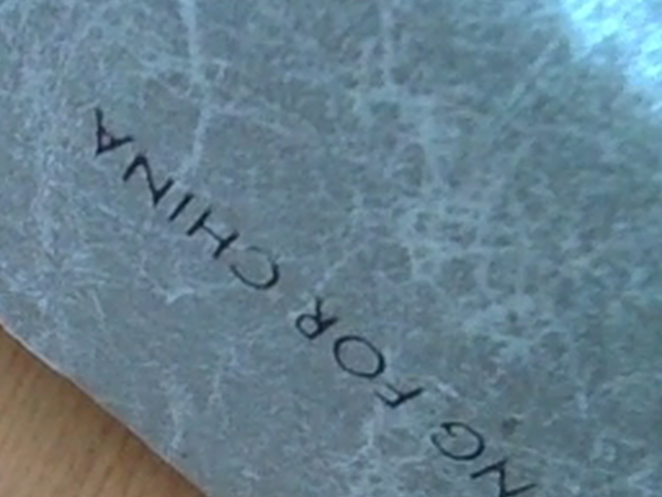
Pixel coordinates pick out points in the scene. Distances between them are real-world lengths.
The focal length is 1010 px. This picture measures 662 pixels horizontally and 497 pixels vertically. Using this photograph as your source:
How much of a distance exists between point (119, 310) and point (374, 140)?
1.30 inches

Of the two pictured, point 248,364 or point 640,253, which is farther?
point 248,364

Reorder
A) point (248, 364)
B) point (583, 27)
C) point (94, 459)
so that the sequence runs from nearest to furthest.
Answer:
point (583, 27) < point (248, 364) < point (94, 459)

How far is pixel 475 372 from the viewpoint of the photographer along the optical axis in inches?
2.94

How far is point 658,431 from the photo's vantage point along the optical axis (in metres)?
0.071

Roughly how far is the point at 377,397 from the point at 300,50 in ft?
0.097

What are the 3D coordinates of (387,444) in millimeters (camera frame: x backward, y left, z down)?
(-84, -5, 16)

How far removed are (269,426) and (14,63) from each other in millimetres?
38

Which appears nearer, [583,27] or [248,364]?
[583,27]

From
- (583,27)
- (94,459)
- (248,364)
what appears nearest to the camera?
(583,27)

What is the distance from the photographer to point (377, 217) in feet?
0.229

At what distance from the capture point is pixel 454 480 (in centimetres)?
8.3

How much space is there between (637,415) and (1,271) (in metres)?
0.056

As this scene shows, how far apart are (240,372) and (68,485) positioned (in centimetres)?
4.3

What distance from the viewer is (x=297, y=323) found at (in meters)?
0.079

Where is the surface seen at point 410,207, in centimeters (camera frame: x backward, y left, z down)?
(-6.8, -0.5, -0.3)

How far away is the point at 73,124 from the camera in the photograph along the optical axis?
0.076 m

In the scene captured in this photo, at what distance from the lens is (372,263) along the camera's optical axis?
0.073 metres

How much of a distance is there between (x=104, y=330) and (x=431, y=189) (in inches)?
1.49

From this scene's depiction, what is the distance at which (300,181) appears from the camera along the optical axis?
7.1cm

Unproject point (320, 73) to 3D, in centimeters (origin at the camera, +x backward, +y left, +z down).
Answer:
(-6.5, 0.1, -1.1)

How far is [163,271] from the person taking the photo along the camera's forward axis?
0.270 ft
